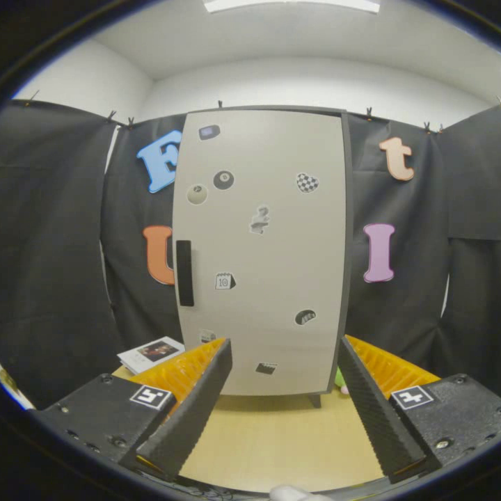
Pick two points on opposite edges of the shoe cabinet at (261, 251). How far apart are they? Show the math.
Actual size ≈ 36.8 cm
Edge pixels: (167, 247), (350, 255)
Size in the image = √((350 - 167)² + (255 - 247)²) = 183 px
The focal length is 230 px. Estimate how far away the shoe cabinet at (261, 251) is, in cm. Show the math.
Depth = focal length · actual size / size in the image = 230 · 36.8 / 183 = 46.3 cm
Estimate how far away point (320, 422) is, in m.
0.477
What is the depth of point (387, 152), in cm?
91.3
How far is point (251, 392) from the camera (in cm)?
48.2
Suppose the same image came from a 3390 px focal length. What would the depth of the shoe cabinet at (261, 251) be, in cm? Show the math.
Depth = focal length · actual size / size in the image = 3390 · 36.8 / 183 = 681.7 cm
